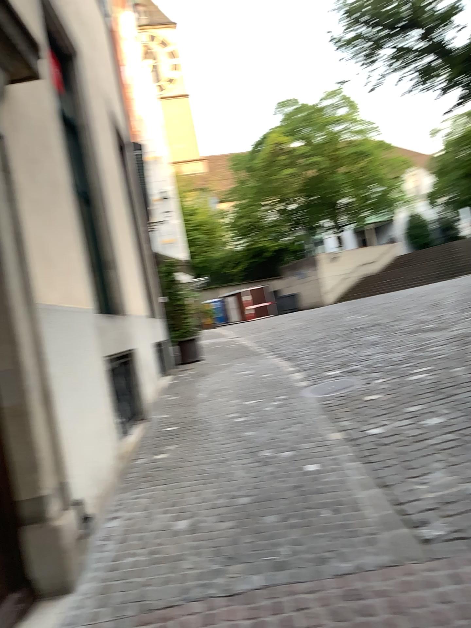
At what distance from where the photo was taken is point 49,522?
2725mm

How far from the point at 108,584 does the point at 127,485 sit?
1403 millimetres

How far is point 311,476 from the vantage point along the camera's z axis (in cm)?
362

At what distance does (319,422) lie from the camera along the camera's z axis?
4.83 m

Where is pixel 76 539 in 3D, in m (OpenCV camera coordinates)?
(-0.86, 1.22, 2.81)

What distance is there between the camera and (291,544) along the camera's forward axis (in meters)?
2.77

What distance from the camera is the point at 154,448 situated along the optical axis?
4.99 meters

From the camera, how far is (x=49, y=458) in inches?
112

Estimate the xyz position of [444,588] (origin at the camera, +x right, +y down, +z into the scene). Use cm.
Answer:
(87, 115, 219)

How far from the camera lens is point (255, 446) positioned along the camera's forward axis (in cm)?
447

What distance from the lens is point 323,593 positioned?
2.31m

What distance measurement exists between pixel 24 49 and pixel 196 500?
3.03 meters

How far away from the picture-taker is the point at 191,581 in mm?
2607

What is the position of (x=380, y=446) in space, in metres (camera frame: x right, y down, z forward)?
(1.08, 1.01, 3.93)

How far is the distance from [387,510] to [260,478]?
1062 mm
